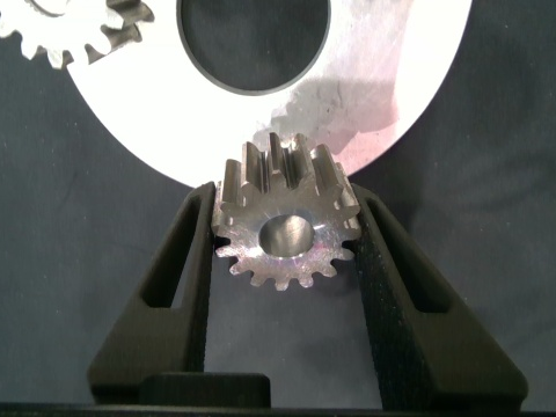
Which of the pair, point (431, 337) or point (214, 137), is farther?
point (214, 137)

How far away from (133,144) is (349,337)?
159mm

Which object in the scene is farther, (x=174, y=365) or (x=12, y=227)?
(x=12, y=227)

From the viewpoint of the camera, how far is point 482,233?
7.18 inches

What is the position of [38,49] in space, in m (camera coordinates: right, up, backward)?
(-0.069, 0.046, -0.103)

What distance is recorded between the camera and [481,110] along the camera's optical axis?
0.493ft

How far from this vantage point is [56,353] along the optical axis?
0.745 feet

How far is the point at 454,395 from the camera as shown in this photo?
6.5 centimetres

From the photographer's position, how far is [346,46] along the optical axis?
13.2 centimetres

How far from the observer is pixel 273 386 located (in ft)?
0.808

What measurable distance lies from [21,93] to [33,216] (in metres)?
0.061

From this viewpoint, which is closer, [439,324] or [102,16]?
[439,324]

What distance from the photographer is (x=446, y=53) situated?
0.436 feet

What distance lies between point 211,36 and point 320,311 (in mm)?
148

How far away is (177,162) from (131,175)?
0.025 metres

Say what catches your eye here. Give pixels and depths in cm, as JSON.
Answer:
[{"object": "smaller gear", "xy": [283, 226], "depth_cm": 11.1}, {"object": "silver round plate", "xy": [377, 110], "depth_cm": 14.4}]

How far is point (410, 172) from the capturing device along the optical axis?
163mm

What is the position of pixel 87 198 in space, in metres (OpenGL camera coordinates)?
(-0.088, 0.005, -0.166)
